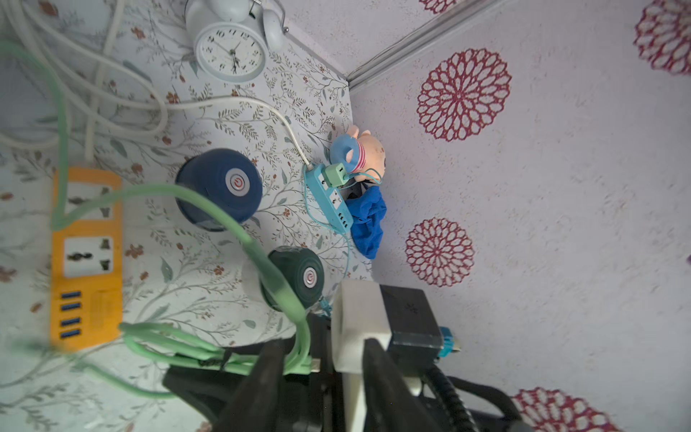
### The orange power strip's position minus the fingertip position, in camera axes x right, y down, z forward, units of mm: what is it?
[-226, -12, 131]

